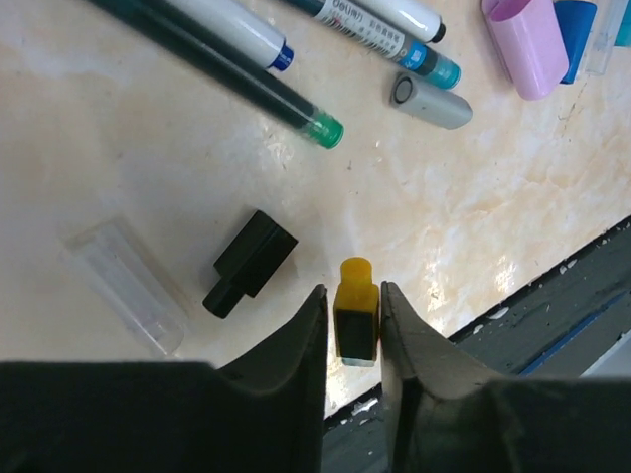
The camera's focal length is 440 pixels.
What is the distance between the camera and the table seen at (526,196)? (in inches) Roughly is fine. 8 in.
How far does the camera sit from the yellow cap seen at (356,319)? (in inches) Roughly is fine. 5 in.
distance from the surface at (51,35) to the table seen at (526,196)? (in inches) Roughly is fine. 8 in.
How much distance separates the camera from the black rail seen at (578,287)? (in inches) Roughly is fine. 11 in.
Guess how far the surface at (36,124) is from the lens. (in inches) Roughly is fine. 4 in.
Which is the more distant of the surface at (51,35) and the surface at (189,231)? The surface at (189,231).
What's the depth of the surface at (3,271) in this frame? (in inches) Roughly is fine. 4 in.
